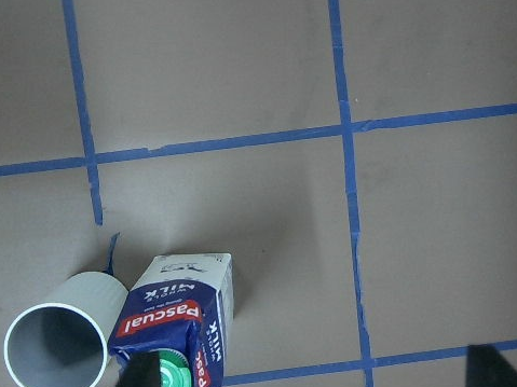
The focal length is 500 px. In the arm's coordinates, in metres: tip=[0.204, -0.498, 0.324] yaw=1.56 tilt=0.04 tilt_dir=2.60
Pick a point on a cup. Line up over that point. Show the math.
Cup: pixel (56, 342)
Going straight down, the gripper lands at: (280, 216)
Error right in the image ≈ -0.211 m
Error up in the image ≈ -0.109 m
Image right, in the arm's axes = (cos(yaw), sin(yaw)) = (cos(1.56), sin(1.56)) = (0.011, 1.000)
Image up, in the arm's axes = (-sin(yaw), cos(yaw)) = (-1.000, 0.011)
Move = error right × image right + error up × image up = -0.211 × (0.011, 1.000) + (-0.109) × (-1.000, 0.011) = (0.107, -0.212) m
New position = tip + move = (0.204, -0.498) + (0.107, -0.212) = (0.311, -0.710) m
Distance to move = √(0.107² + (-0.212)²) = 0.237 m
Already lined up (within 0.02 m)? 0.237 ≥ 0.02, so no
